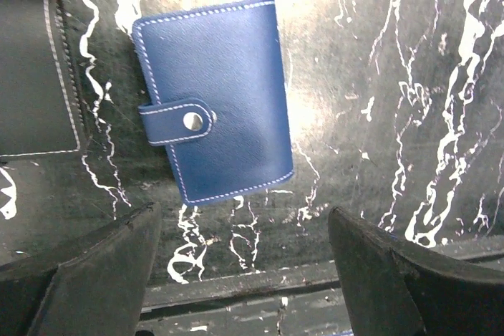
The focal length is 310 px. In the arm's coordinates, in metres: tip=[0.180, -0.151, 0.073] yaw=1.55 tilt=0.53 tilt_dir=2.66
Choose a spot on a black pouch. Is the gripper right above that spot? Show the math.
Black pouch: at (16, 104)
Spot straight below the gripper: (227, 179)
Error right in the image ≈ -0.099 m
Error up in the image ≈ 0.049 m
Image right, in the arm's axes = (cos(yaw), sin(yaw)) = (cos(1.55), sin(1.55)) = (0.021, 1.000)
Image up, in the arm's axes = (-sin(yaw), cos(yaw)) = (-1.000, 0.021)
Move = error right · image right + error up · image up = -0.099 · (0.021, 1.000) + 0.049 · (-1.000, 0.021) = (-0.051, -0.098) m
Goal = tip + move = (0.180, -0.151) + (-0.051, -0.098) = (0.129, -0.249) m
Distance to move = √((-0.051)² + (-0.098)²) = 0.110 m
Lined up (within 0.02 m)? 0.110 ≥ 0.02, so no
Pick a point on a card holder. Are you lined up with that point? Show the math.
Card holder: at (214, 114)
Spot straight below the gripper: (227, 179)
Error right in the image ≈ -0.007 m
Error up in the image ≈ 0.039 m
Image right, in the arm's axes = (cos(yaw), sin(yaw)) = (cos(1.55), sin(1.55)) = (0.021, 1.000)
Image up, in the arm's axes = (-sin(yaw), cos(yaw)) = (-1.000, 0.021)
Move = error right · image right + error up · image up = -0.007 · (0.021, 1.000) + 0.039 · (-1.000, 0.021) = (-0.039, -0.006) m
Goal = tip + move = (0.180, -0.151) + (-0.039, -0.006) = (0.141, -0.157) m
Distance to move = √((-0.039)² + (-0.006)²) = 0.039 m
Lined up (within 0.02 m)? 0.039 ≥ 0.02, so no
